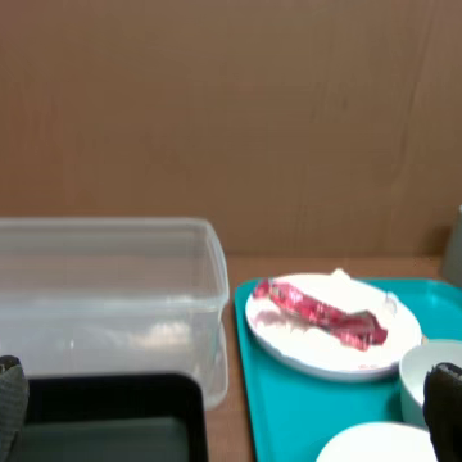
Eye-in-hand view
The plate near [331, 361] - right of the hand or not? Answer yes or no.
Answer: yes
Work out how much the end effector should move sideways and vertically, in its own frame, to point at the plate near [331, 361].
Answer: right 10.0 cm and down 21.8 cm
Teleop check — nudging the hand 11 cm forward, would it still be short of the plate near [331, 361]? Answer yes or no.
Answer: yes
